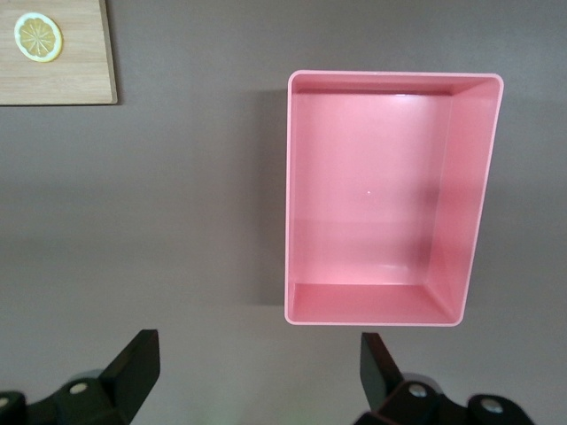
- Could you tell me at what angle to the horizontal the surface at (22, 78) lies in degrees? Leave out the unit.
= 3
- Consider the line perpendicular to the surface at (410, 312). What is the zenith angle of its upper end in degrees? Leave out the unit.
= 88
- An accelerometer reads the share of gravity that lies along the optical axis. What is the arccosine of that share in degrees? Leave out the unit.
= 16
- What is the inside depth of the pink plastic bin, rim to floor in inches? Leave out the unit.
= 4
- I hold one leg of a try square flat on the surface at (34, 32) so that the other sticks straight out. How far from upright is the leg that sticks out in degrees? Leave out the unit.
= 0
